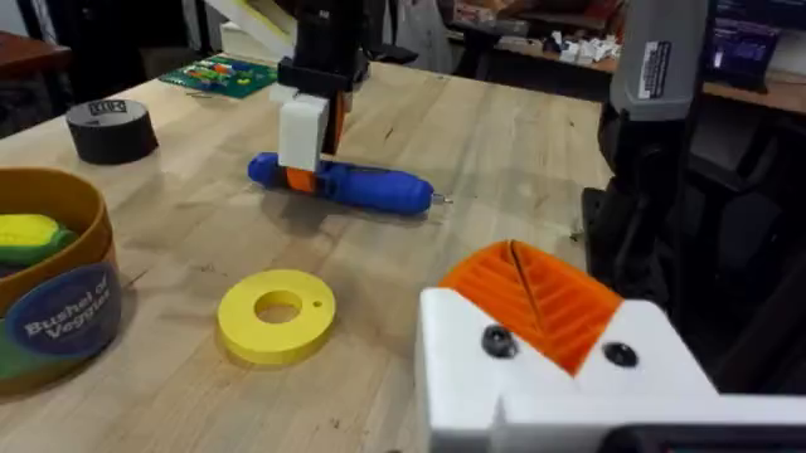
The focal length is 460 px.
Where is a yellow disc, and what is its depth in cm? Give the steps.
Location: (267, 344)
Edge pixels: (218, 317), (333, 317)
Apparent size = 333 - 218 = 115 px
Actual size ~ 8.5 cm
Depth = focal length * actual size / apparent size = 460 * 8.5 / 115 = 34.0 cm
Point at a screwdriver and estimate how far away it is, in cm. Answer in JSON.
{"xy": [391, 190], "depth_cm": 48.2}
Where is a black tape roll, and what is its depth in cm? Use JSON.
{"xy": [110, 123], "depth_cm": 52.0}
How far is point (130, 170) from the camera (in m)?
0.531
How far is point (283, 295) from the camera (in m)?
0.374
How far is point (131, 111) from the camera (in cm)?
55.3
